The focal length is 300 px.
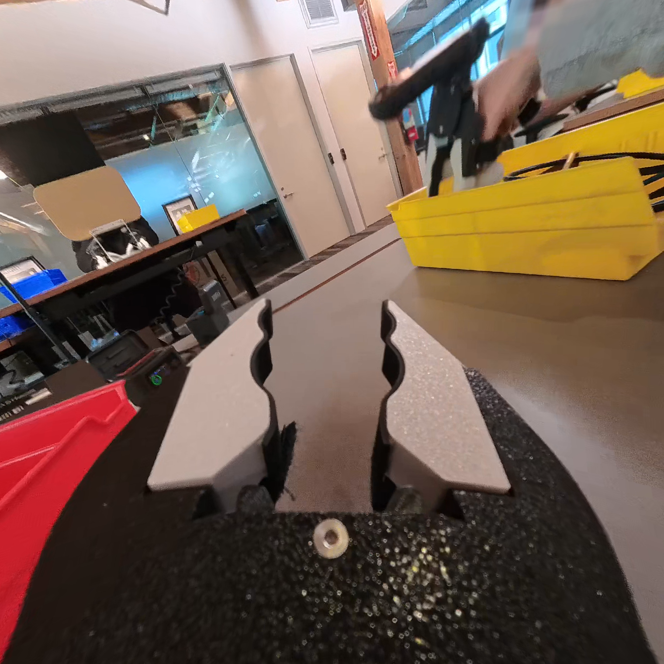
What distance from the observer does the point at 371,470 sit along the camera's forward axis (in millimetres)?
187

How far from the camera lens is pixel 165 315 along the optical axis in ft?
5.213

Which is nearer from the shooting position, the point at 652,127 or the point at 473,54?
the point at 473,54

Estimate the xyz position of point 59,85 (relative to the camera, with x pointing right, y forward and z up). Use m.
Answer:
(-2.515, 2.697, 2.275)

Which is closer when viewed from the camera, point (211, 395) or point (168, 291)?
point (211, 395)

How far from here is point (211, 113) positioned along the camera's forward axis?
137.09 inches

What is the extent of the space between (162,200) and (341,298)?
12.268ft

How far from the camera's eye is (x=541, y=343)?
229mm

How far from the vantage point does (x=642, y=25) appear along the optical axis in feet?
0.731

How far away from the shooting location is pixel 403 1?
3822mm

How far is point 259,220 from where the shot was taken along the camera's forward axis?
13.185 feet

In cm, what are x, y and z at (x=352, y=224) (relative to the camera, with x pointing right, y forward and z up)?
(31.7, 470.0, 169.0)

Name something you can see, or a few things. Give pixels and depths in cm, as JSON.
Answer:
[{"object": "brown table", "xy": [549, 361], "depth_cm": 21.1}, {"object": "yellow bin", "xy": [517, 231], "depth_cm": 30.3}, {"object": "red bin", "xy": [30, 476], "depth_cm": 12.3}]

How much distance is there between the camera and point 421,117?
459.7cm

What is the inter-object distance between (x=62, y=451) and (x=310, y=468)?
0.449 ft

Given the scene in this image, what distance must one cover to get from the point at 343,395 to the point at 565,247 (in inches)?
9.60

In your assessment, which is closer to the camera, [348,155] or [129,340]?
[129,340]

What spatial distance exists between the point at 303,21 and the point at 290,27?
20.9 centimetres
